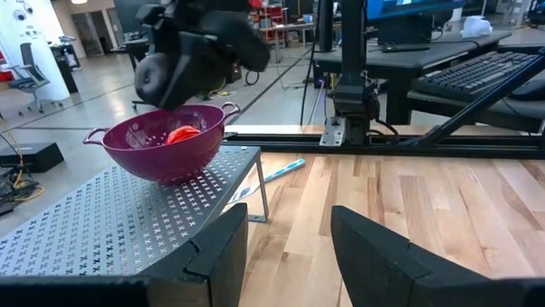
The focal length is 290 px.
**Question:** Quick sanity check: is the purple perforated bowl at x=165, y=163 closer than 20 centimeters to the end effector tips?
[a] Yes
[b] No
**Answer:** b

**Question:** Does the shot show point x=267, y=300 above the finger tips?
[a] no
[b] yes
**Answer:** a

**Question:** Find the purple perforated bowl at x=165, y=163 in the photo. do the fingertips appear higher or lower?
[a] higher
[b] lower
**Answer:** b

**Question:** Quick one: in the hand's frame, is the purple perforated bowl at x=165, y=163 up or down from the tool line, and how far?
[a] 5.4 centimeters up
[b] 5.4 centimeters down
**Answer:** b

